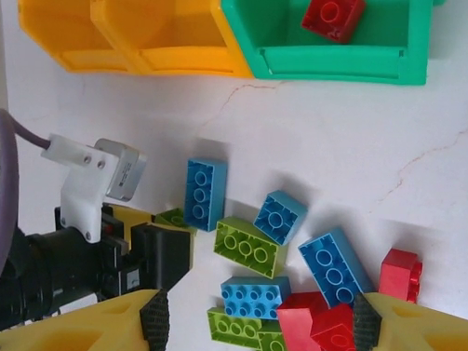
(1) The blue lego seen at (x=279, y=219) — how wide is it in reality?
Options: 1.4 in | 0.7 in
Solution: 1.4 in
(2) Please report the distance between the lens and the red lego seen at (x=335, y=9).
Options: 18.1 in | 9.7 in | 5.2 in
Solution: 9.7 in
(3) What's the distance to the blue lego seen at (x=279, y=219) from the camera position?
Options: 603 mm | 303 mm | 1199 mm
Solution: 303 mm
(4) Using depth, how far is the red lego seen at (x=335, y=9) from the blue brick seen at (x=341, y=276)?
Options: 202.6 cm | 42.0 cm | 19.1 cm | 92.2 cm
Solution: 19.1 cm
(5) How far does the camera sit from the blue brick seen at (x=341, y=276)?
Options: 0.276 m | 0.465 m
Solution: 0.276 m
